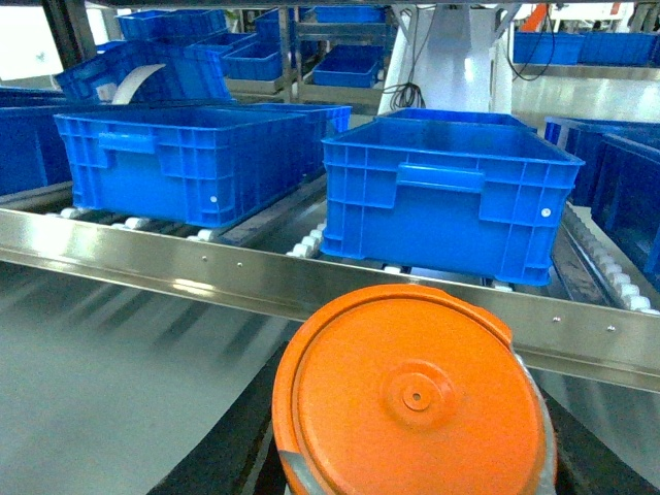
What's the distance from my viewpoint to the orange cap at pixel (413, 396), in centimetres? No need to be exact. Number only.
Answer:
6
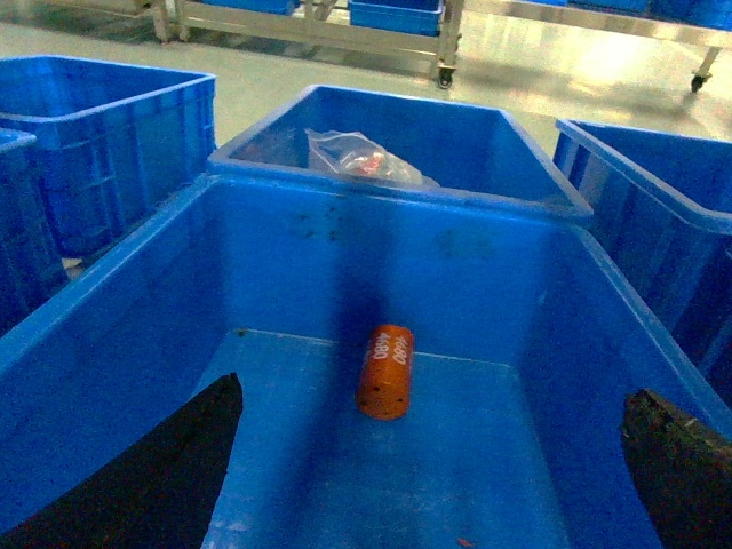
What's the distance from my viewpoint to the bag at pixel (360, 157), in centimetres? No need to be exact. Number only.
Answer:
63
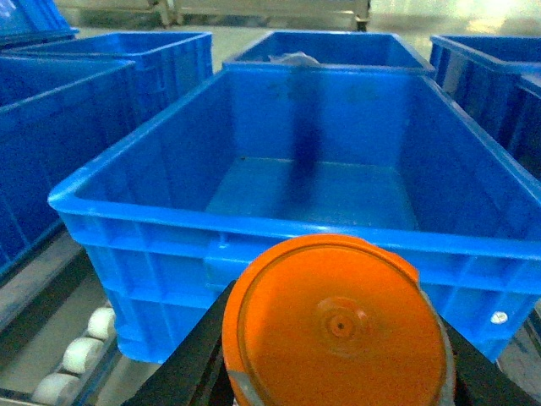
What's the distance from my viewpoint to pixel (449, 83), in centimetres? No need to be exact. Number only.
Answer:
77
